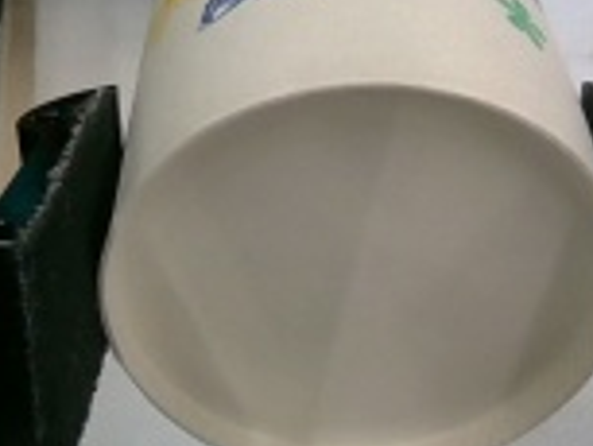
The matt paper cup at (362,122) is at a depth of 7.5 centimeters.
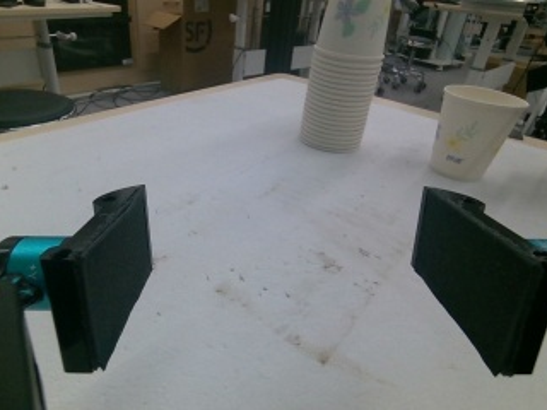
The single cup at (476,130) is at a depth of 35.8 centimeters.
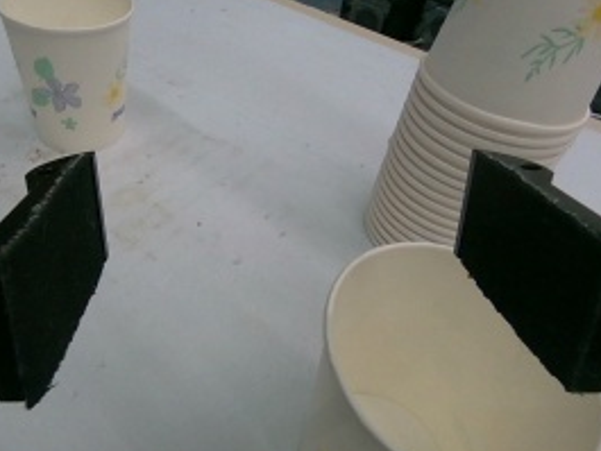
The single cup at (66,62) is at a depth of 23.4 centimeters.
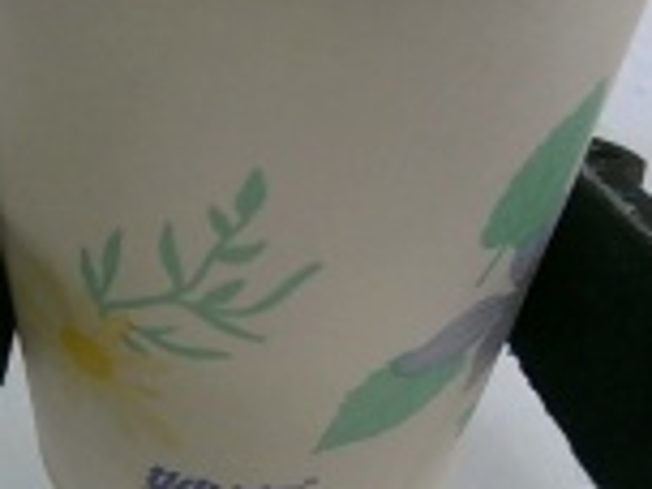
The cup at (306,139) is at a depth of 6.1 centimeters.
